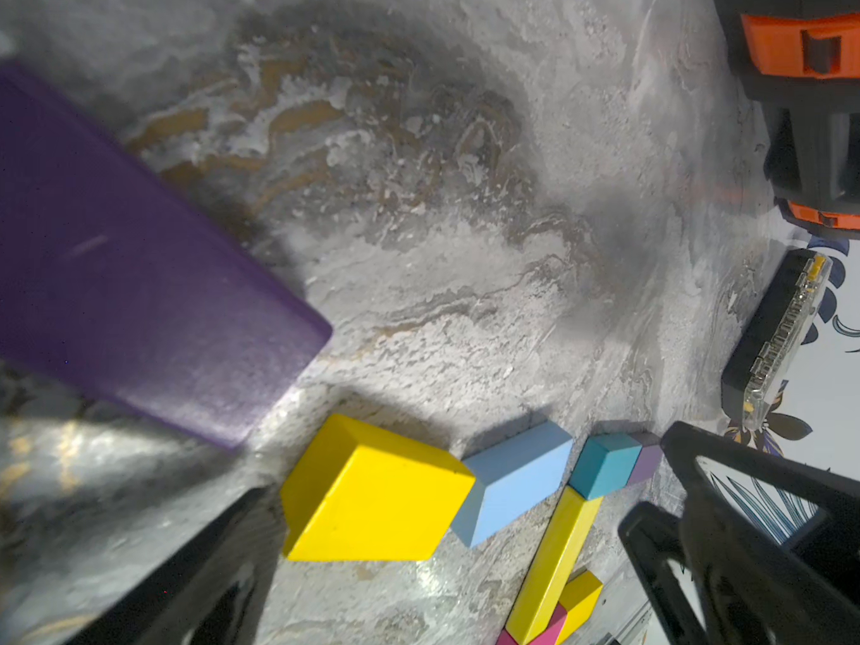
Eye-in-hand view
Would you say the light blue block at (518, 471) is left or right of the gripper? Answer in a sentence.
Relative to the end effector, the light blue block at (518, 471) falls on the right.
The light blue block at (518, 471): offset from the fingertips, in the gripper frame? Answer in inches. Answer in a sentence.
The TCP reaches the light blue block at (518, 471) after a tool-frame translation of 0.6 inches right, 2.2 inches down and 2.2 inches forward.
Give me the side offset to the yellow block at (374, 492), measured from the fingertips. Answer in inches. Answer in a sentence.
The off-center distance of the yellow block at (374, 492) from the gripper centerline is 1.1 inches left.
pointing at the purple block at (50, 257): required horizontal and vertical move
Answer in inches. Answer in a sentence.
Depth aside, aligning with the purple block at (50, 257) needs a move of 2.2 inches left and 2.5 inches up.
